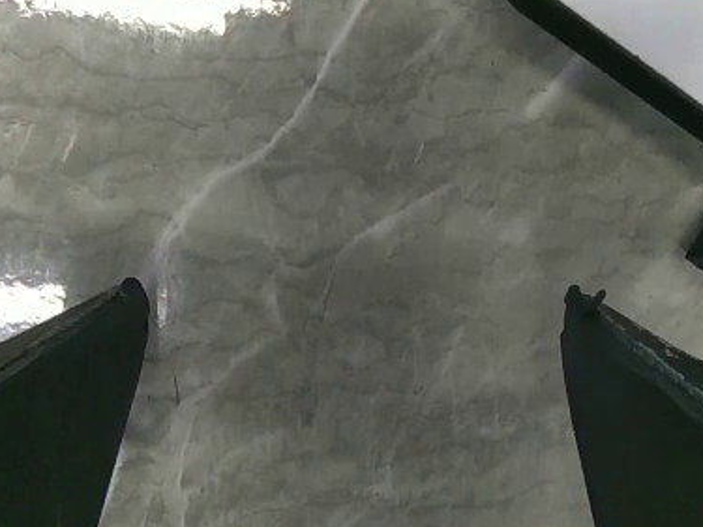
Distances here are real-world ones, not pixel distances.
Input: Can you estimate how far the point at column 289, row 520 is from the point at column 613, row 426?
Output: approximately 89 mm
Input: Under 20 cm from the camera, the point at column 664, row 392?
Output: yes
